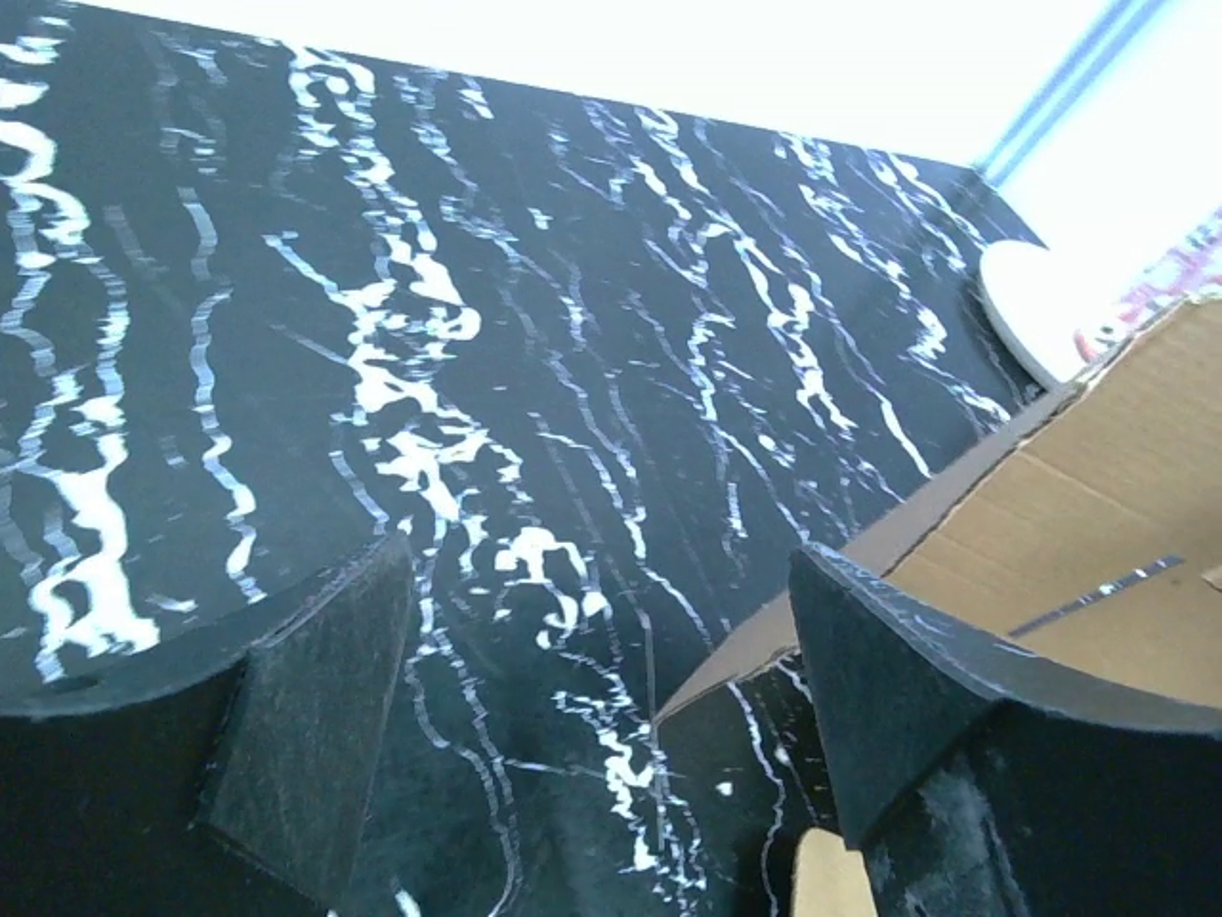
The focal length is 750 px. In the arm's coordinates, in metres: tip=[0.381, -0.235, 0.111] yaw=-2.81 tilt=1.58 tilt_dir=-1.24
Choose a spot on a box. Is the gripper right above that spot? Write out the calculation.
Box: at (1072, 533)
Spot straight below the gripper: (479, 734)
Offset right in the image: about 0.123 m
Offset up in the image: about 0.029 m
Image right, in the arm's axes = (cos(yaw), sin(yaw)) = (cos(-2.81), sin(-2.81)) = (-0.946, -0.326)
Image up, in the arm's axes = (-sin(yaw), cos(yaw)) = (0.326, -0.946)
Move = offset right * image right + offset up * image up = 0.123 * (-0.946, -0.326) + 0.029 * (0.326, -0.946) = (-0.107, -0.068) m
Target = tip + move = (0.381, -0.235) + (-0.107, -0.068) = (0.274, -0.303) m
Length of the move = sqrt((-0.107)^2 + (-0.068)^2) = 0.127 m
Lined up (within 0.02 m)? 0.127 >= 0.02, so no
